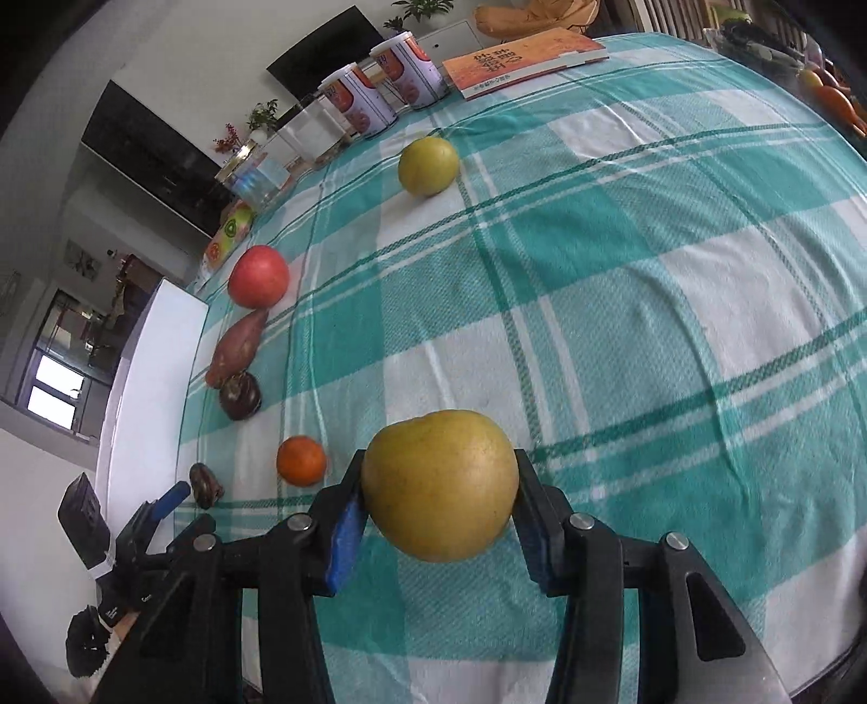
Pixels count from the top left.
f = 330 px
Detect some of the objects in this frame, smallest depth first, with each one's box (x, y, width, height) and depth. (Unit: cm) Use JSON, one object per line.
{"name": "small orange fruit", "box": [276, 435, 51, 52], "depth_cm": 17.8}
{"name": "dark brown dried fruit", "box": [189, 462, 35, 48], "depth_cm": 23.2}
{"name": "dark brown dried fruit", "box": [219, 371, 43, 50], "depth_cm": 24.8}
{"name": "reddish brown sweet potato", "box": [205, 309, 63, 79], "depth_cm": 27.2}
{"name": "red apple", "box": [228, 245, 61, 64], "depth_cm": 27.6}
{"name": "clear plastic container", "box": [278, 96, 74, 72], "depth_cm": 38.9}
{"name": "clear plastic container", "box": [216, 140, 77, 73], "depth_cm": 41.5}

